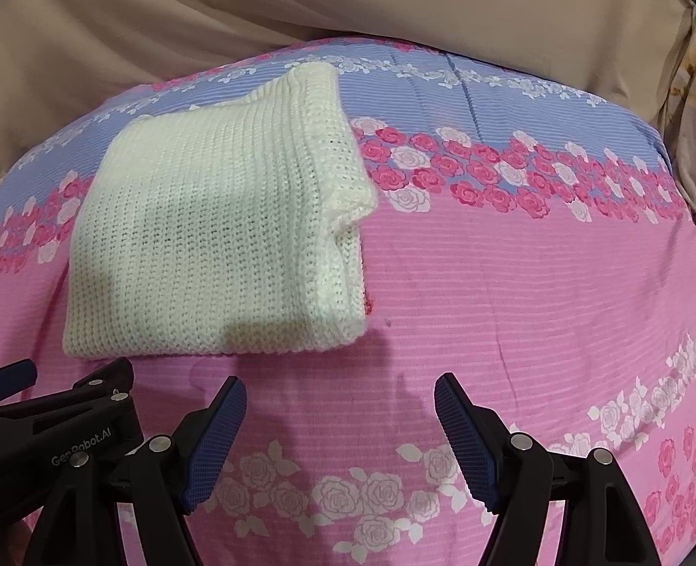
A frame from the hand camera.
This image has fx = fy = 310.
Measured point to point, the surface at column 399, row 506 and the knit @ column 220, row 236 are 18.1 cm apart.
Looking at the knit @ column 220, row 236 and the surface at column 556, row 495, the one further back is the knit @ column 220, row 236.
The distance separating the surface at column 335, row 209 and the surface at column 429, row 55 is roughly 43.2 cm.
